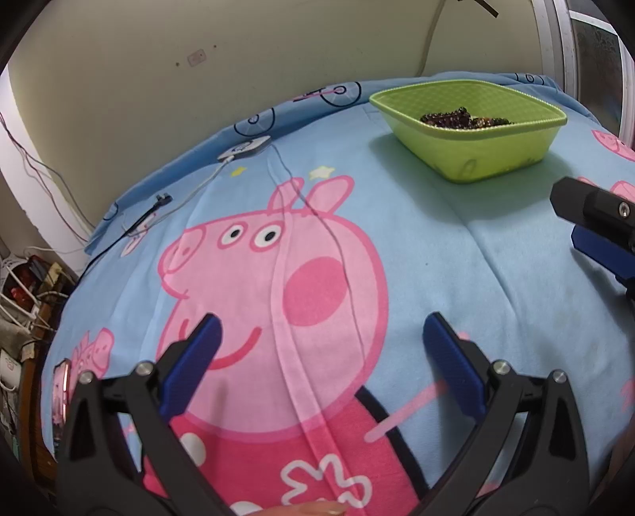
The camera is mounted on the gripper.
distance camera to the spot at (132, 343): 16.2 cm.
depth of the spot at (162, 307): 18.2 cm.
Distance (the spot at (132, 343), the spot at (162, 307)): 4.9 cm.
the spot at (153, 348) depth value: 15.2 cm.
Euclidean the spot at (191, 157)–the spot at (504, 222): 48.6 cm.
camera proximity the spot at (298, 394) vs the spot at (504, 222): The spot at (298, 394).
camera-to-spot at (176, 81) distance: 30.3 cm.
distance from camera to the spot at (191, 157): 39.8 cm.
